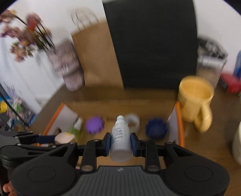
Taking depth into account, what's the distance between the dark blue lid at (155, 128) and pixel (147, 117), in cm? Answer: 4.1 centimetres
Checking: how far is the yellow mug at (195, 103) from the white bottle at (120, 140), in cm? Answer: 19.8 centimetres
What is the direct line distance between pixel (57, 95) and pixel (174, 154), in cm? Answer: 61.9 centimetres
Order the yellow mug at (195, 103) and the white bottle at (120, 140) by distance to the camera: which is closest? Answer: the white bottle
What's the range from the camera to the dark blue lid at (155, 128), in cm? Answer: 25.5 centimetres
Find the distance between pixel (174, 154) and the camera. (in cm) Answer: 6.9 centimetres
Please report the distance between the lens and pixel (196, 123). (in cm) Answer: 23.3 centimetres
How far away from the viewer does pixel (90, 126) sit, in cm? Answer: 30.9 centimetres
